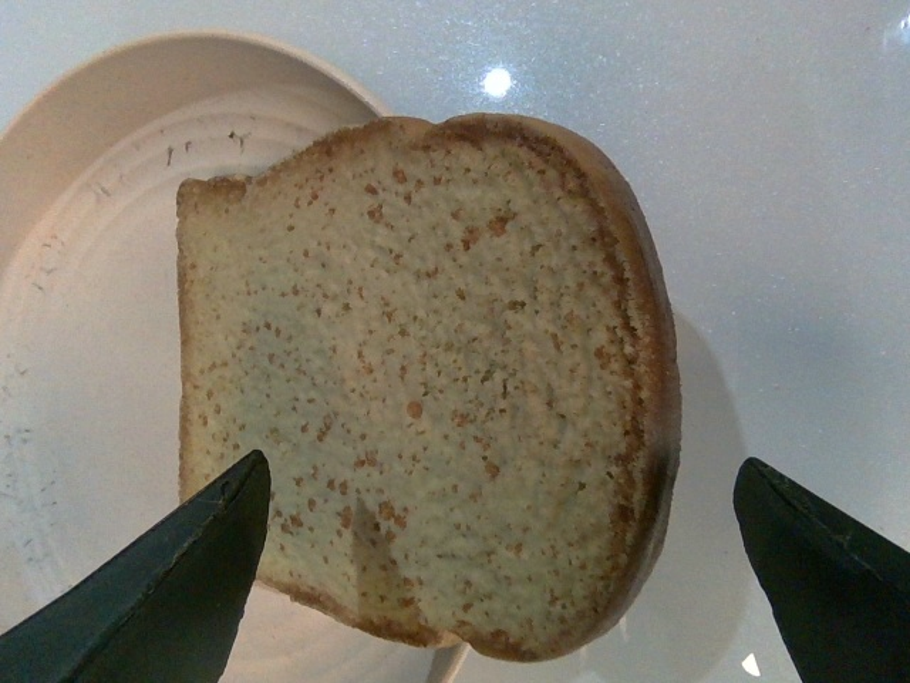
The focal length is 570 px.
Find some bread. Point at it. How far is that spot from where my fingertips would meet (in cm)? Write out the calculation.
Where the fingertips would meet: pixel (499, 475), depth ≈ 10.0 cm
Bread: pixel (427, 383), depth ≈ 11.3 cm
Forward = object depth - fingertip depth = 11.3 - 10.0 = 1.3 cm
Right of the fingertips ≈ -1.3 cm
Down from the fingertips ≈ -1.6 cm
Distance = √(forward² + right² + down²) = √(1.3² + (-1.3)² + (-1.6)²) = 2.4 cm
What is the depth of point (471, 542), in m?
0.107
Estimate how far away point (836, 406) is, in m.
0.136
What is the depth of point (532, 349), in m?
0.100
